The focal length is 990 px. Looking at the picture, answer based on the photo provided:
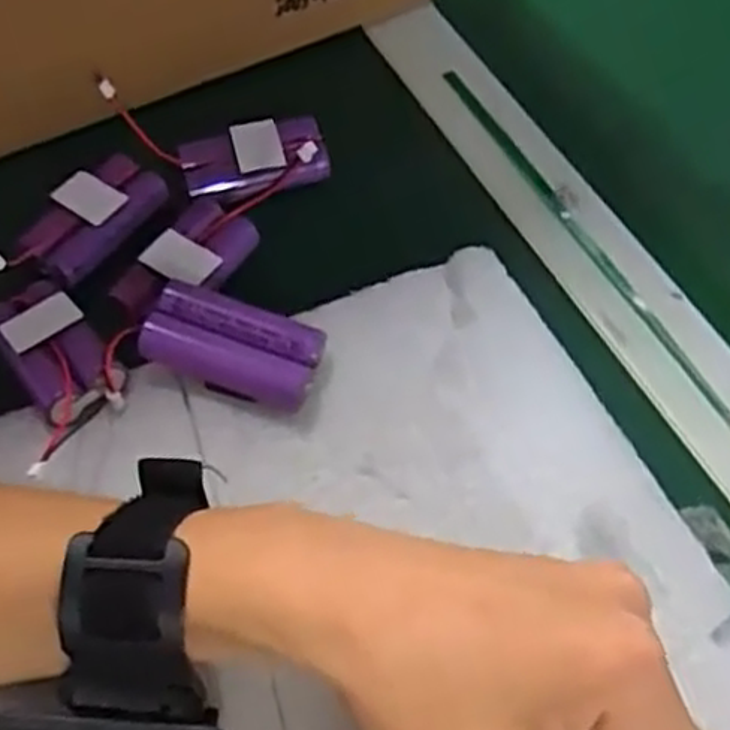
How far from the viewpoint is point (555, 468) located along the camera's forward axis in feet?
1.209

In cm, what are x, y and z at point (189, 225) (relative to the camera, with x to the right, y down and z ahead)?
(-7.6, -6.0, 41.5)

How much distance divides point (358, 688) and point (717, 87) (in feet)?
1.838

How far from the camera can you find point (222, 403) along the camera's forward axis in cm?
37.2

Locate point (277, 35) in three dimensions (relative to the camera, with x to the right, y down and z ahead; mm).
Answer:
(-45, -165, 488)

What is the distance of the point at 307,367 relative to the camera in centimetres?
37.2

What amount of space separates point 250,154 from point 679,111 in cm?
37.6

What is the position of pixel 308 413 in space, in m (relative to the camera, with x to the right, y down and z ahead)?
(-0.022, 0.018, 0.373)

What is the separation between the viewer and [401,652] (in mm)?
257

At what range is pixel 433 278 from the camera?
0.414m

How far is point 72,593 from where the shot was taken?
0.269 metres

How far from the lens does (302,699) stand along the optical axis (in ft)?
1.020

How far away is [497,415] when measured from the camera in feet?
1.250

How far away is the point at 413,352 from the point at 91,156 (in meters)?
0.178

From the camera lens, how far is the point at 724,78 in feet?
2.253

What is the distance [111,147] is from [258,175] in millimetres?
72
